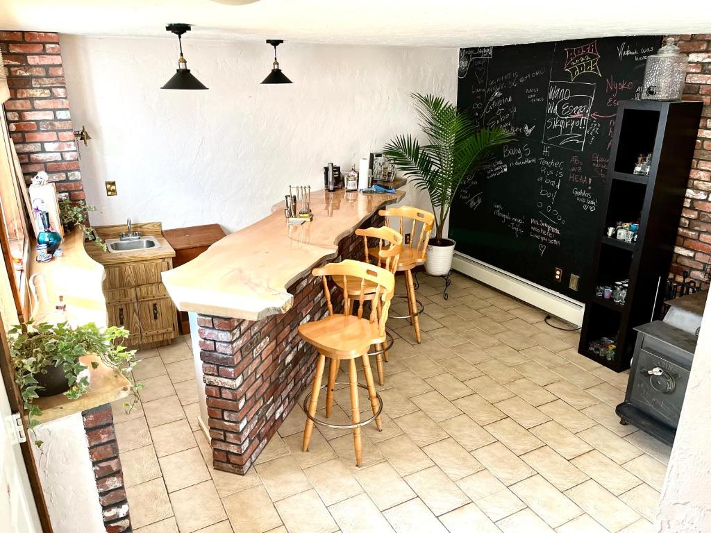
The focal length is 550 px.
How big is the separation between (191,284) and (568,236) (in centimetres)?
335

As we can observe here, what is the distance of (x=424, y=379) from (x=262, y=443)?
1311mm

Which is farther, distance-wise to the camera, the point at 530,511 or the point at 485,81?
the point at 485,81

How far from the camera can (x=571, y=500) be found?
113 inches

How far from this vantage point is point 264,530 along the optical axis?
8.81 feet

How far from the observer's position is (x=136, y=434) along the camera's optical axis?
342cm

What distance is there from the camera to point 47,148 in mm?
3867

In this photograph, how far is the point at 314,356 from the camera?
4020 mm

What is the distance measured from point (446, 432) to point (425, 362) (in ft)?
2.79

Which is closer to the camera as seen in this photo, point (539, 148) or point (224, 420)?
point (224, 420)

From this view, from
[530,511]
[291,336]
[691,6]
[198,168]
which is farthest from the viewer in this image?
[198,168]

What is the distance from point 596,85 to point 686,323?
2.04m

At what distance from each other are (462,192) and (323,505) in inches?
154

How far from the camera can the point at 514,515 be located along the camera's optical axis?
9.14 ft

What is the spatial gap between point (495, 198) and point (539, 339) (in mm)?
1566

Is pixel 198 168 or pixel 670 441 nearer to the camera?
pixel 670 441

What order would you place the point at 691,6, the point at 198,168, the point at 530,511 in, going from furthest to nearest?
the point at 198,168, the point at 530,511, the point at 691,6

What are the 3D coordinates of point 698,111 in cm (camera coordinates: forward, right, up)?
(362, 225, 102)

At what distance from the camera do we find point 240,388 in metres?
2.89

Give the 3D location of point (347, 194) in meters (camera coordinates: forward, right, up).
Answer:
(4.97, -0.07, 0.65)

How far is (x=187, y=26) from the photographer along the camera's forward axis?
3076mm

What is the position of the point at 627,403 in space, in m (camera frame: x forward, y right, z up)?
(3.49, 1.72, -0.87)

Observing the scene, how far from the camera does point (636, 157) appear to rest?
13.0ft
